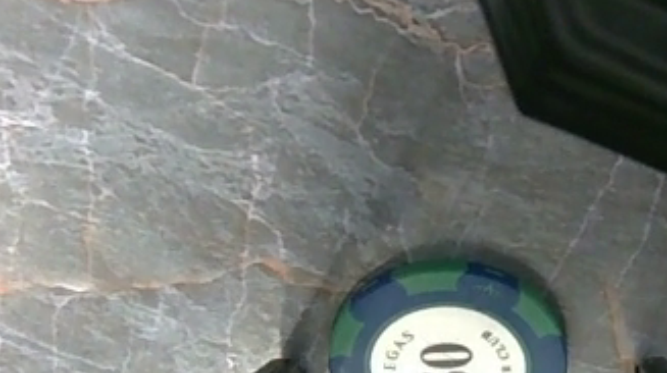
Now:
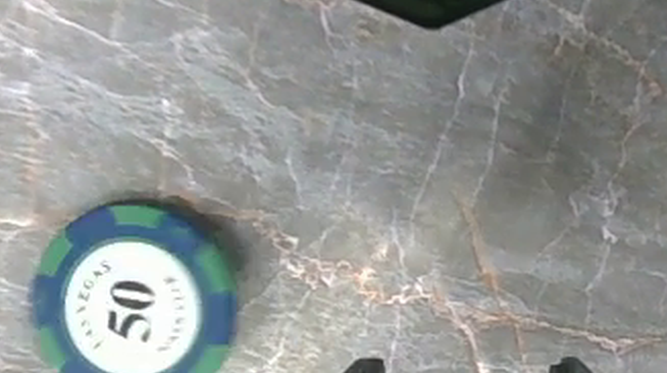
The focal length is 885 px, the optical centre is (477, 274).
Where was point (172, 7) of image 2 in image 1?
[270, 46]
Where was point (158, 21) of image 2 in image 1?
[251, 62]
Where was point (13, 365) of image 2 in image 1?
out of view
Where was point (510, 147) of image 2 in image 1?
out of view
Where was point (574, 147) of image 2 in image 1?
out of view
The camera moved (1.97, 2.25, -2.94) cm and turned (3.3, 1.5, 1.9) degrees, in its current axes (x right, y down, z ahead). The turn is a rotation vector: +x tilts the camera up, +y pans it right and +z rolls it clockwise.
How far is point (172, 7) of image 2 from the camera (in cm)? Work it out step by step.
In image 1: (270, 46)
Lens distortion: small
Without the rotation = (270, 46) rotated by (-3.3, -1.5, -1.9) degrees = (242, 106)
Shift in y = 106 - 7 = 99 px
Pixels from centre = 106 - 274 = -168 px
Depth = (focal length * move down - pixels from centre * move ahead) / shift = (885 * 2.25 - (-168) * (-2.94)) / 99 = (1991.25 - 493.92) / 99 = 1497.33 / 99 = 15.1 cm
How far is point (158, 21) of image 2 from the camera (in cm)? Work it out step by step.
In image 1: (251, 62)
Lens distortion: small
Without the rotation = (251, 62) rotated by (-3.3, -1.5, -1.9) degrees = (223, 122)
Shift in y = 122 - 21 = 101 px
Pixels from centre = 122 - 274 = -152 px
Depth = (focal length * move down - pixels from centre * move ahead) / shift = (885 * 2.25 - (-152) * (-2.94)) / 101 = (1991.25 - 446.88) / 101 = 1544.37 / 101 = 15.3 cm
